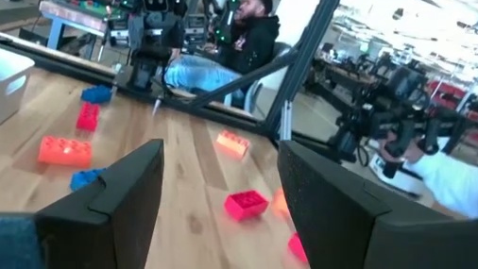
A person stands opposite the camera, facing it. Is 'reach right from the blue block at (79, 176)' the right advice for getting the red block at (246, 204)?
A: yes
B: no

B

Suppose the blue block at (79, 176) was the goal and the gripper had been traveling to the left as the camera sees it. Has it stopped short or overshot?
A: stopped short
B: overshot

A

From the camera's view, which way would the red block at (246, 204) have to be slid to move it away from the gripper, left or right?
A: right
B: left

A

